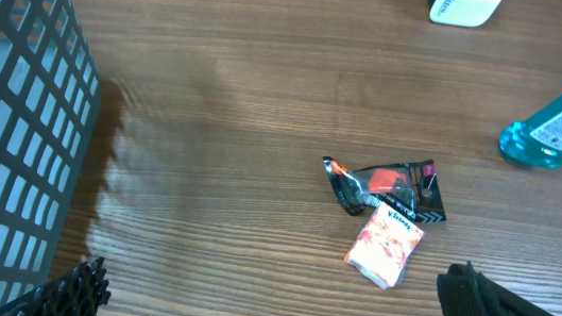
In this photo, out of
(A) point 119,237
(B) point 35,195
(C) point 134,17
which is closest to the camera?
(B) point 35,195

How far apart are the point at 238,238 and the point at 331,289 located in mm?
111

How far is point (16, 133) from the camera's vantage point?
239 millimetres

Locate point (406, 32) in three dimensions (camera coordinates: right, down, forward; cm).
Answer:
(18.5, -18.5, 51.3)

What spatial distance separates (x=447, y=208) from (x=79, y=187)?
421mm

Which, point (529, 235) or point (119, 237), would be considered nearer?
point (119, 237)

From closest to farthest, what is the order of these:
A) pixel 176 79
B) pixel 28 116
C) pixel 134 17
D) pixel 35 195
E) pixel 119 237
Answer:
pixel 28 116 < pixel 35 195 < pixel 119 237 < pixel 176 79 < pixel 134 17

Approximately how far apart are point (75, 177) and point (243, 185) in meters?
0.18

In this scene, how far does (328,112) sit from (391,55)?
13.7 centimetres

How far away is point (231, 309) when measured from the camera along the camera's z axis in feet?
1.12

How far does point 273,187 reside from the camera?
1.298 feet

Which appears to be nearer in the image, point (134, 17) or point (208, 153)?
point (208, 153)

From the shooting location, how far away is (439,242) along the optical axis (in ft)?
1.28

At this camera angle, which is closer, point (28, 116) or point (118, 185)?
point (28, 116)

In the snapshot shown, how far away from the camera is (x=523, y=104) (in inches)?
18.95

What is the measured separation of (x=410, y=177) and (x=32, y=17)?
0.38 m

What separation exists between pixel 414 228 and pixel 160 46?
0.39 m

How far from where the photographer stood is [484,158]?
440 millimetres

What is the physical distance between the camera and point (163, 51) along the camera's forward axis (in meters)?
0.46

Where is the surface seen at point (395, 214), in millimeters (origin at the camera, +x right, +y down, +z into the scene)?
(120, 59, 364)

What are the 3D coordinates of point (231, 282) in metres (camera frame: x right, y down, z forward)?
(-0.051, 0.128, 0.351)

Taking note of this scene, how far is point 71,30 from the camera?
0.30 m

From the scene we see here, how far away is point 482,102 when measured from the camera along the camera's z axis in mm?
475
